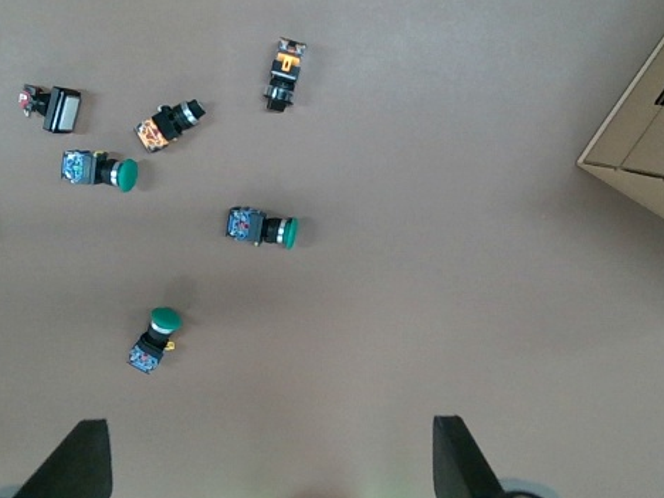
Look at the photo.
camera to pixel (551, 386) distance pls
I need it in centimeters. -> 70.9 cm.
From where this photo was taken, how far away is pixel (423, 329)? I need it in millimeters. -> 689 mm.
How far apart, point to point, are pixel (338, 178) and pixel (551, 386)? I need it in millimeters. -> 377 mm.
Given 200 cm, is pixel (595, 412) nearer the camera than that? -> Yes.
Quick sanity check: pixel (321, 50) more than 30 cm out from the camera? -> Yes.
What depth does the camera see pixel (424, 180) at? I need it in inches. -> 25.3 in.
